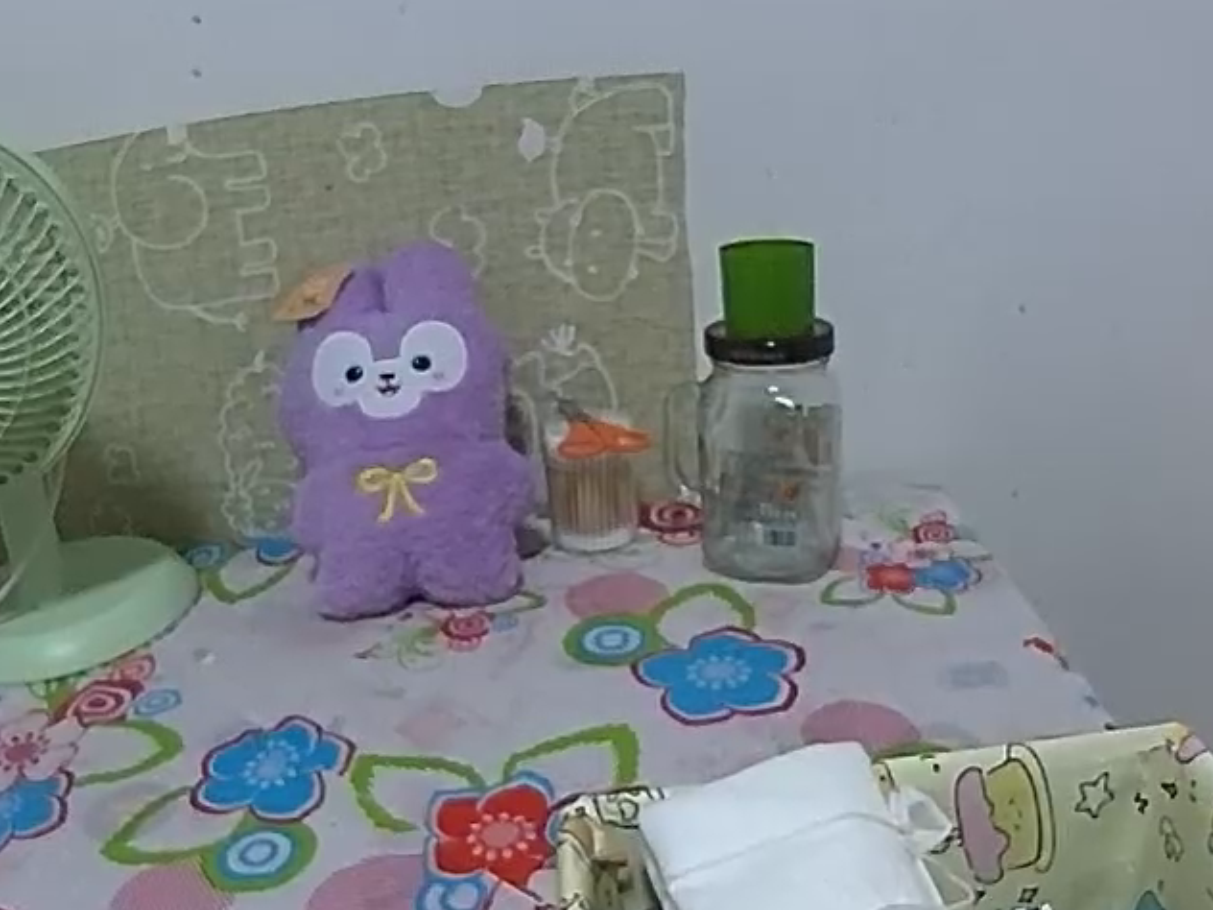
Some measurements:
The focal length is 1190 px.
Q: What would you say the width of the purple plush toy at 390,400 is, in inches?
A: 4.9 inches.
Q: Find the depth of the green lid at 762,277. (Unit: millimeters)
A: 601 millimeters.
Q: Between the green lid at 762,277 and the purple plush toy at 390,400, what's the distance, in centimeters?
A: 21.7 centimeters.
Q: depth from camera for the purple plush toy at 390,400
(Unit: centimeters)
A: 65.1 centimeters.
